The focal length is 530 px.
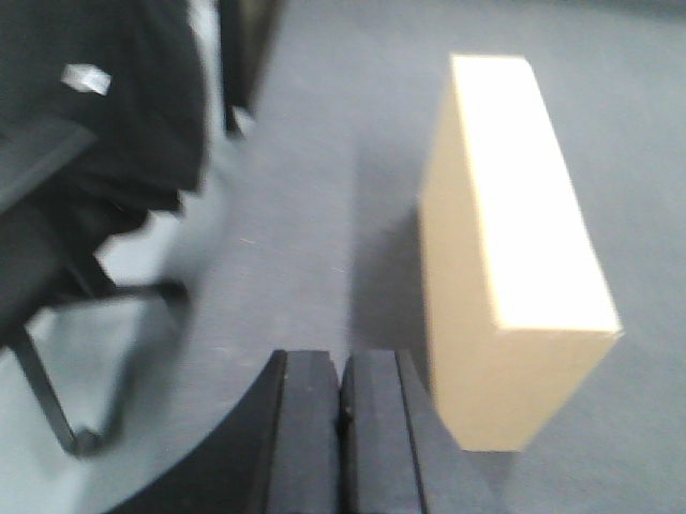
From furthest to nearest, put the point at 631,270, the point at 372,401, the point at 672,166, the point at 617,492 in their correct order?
1. the point at 672,166
2. the point at 631,270
3. the point at 617,492
4. the point at 372,401

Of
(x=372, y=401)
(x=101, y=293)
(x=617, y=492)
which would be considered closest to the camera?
(x=372, y=401)

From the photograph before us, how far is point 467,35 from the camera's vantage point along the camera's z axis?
2.262ft

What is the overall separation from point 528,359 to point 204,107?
0.693 m

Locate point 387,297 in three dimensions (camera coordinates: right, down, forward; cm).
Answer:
(4.6, 4.8, 41.8)

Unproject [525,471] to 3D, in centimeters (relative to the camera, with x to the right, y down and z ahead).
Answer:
(12.6, 15.2, 34.3)

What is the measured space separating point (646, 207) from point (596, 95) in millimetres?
179

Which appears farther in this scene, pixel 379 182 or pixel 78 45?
pixel 78 45

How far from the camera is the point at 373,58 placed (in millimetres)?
636

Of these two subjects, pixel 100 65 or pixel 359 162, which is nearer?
pixel 359 162

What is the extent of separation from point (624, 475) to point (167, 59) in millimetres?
695

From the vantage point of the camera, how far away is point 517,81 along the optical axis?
0.360 metres

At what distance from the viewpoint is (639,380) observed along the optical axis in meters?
0.393

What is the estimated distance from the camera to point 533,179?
29.9cm

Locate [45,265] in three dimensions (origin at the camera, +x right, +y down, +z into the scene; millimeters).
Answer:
(-429, 43, 807)

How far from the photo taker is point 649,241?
48.4cm

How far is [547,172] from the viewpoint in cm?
30.2

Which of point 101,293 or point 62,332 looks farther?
point 62,332

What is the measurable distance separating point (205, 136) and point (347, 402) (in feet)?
2.667

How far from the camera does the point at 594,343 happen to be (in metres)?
0.244

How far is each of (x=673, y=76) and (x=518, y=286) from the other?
591 mm

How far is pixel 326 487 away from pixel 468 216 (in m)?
0.249

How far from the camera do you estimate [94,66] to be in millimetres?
684
